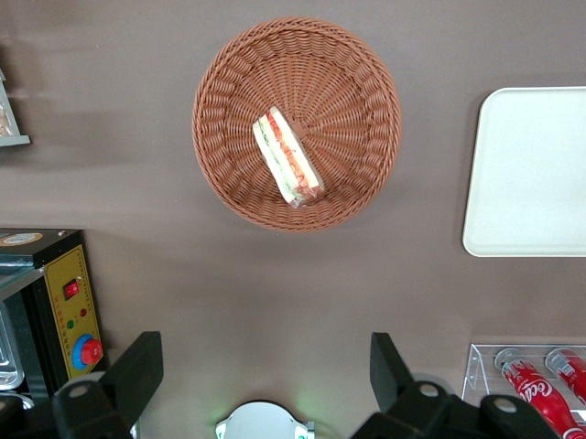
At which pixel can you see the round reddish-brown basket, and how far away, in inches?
(220, 101), 20 inches
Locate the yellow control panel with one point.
(54, 292)
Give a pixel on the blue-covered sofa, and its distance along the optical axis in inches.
The camera can't see the blue-covered sofa from here.
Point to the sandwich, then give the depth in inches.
(287, 157), 19 inches
